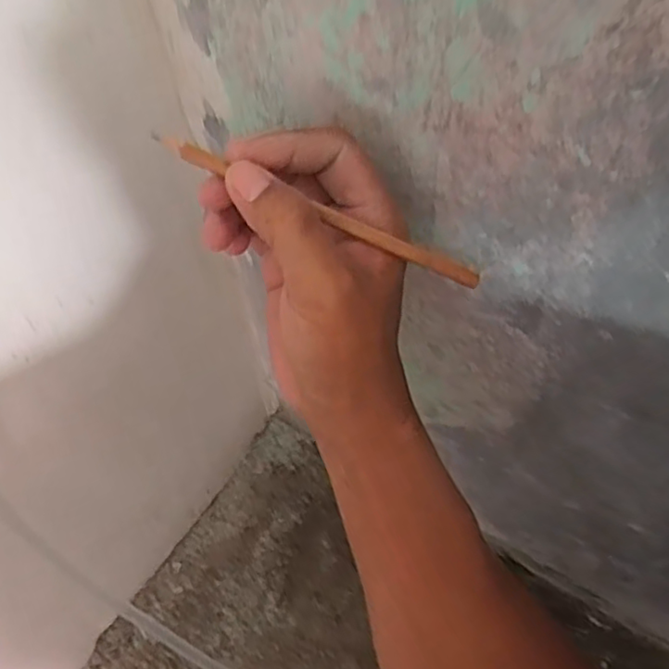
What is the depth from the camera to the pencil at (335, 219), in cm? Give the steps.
Edges: (151, 137), (479, 281)
Actual span parallel to the image plane ≈ 15.3 cm
Span in the image = √((479 − 151)² + (281 − 137)²) = 358 px
Focal length ≈ 630 px
Depth = focal length × actual span ÷ span in the image = 630 × 15.3 ÷ 358 = 26.9 cm
